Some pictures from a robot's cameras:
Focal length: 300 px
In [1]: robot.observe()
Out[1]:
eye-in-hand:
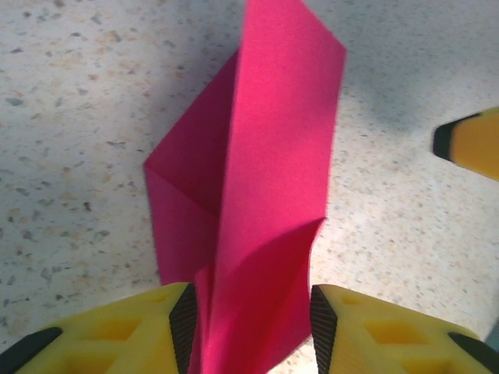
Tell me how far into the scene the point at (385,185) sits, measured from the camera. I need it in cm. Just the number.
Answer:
21.2
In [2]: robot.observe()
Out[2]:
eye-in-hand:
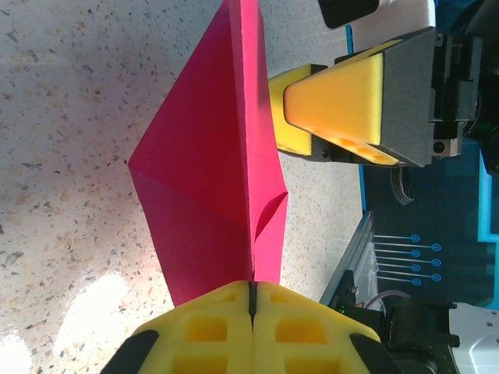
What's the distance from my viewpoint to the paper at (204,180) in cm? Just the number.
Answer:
10.4
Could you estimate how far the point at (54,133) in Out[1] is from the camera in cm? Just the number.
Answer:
10.8
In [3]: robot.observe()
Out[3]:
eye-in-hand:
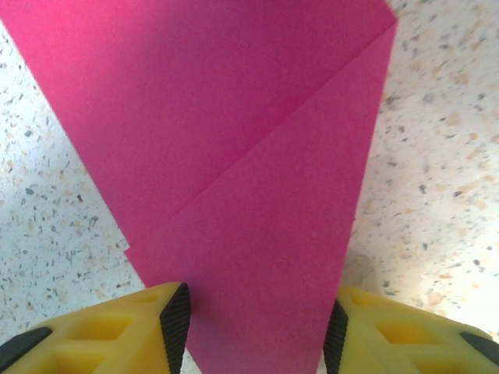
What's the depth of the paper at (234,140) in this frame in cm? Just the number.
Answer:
8.6
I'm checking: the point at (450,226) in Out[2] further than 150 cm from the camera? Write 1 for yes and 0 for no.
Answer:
0
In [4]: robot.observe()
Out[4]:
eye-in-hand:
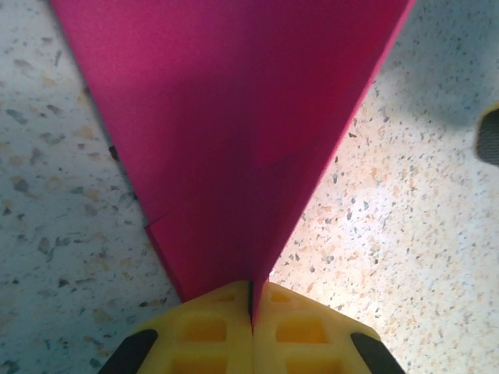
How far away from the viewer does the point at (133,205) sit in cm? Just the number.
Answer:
7.7
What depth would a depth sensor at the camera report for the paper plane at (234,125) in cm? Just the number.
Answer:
8.9
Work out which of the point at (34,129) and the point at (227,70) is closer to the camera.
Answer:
point at (34,129)
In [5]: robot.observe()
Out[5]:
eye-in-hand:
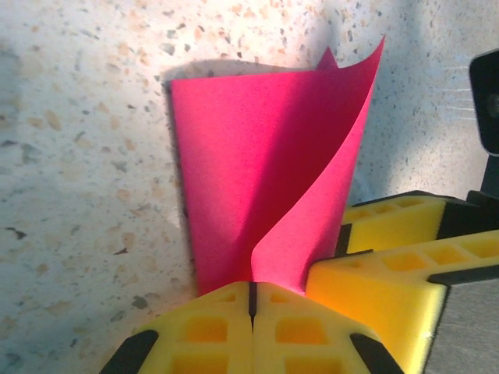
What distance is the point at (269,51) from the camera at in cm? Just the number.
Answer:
9.3
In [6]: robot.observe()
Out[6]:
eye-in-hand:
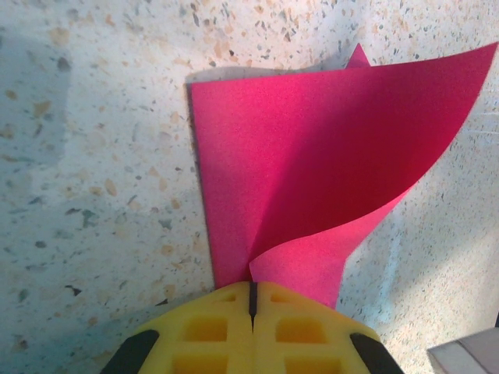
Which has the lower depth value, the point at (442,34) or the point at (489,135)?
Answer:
point at (442,34)
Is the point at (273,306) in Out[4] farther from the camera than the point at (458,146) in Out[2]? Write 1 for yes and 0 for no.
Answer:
0
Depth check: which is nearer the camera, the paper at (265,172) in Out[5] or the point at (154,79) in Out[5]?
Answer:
point at (154,79) in Out[5]
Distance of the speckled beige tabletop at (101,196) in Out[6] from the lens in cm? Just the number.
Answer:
6.2
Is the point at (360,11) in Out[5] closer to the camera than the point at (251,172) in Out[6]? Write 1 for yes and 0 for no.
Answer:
0
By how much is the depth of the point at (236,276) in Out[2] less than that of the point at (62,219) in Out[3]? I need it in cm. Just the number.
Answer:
2.3
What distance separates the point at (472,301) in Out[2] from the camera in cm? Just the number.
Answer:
63.1
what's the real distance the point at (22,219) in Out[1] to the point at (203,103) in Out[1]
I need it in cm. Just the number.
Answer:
8.3
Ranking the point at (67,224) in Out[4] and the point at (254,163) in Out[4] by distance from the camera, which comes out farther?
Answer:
point at (254,163) in Out[4]
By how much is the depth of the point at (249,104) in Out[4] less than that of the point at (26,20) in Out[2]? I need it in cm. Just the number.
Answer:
2.7
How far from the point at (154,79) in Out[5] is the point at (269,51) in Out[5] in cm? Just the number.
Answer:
4.1
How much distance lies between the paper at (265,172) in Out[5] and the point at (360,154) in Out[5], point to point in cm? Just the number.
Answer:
7.7
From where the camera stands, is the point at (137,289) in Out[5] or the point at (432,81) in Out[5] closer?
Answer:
point at (137,289) in Out[5]
